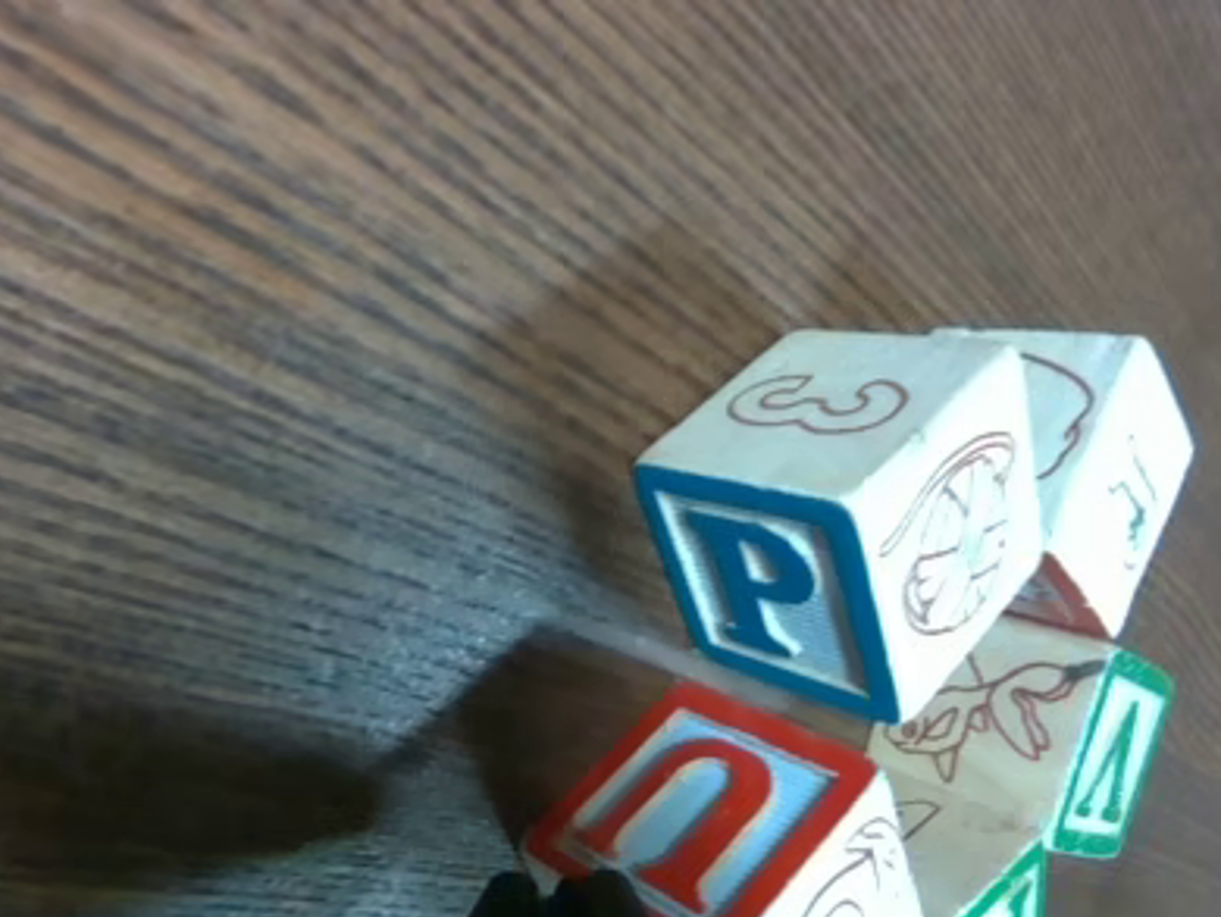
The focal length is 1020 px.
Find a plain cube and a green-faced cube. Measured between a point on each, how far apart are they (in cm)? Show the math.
Plain cube: at (1109, 433), depth ~ 12.2 cm
Green-faced cube: at (1034, 733), depth ~ 14.0 cm
Gap across the image ~ 3.9 cm
Depth gap = 14.0 - 12.2 = 1.8 cm
Straight-line distance = sqrt(gap across the image**2 + depth gap**2) = sqrt(3.9**2 + 1.8**2) = 4.3 cm
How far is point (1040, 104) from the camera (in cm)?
15.2
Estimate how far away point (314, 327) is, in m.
0.086
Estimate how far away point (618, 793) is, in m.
0.112
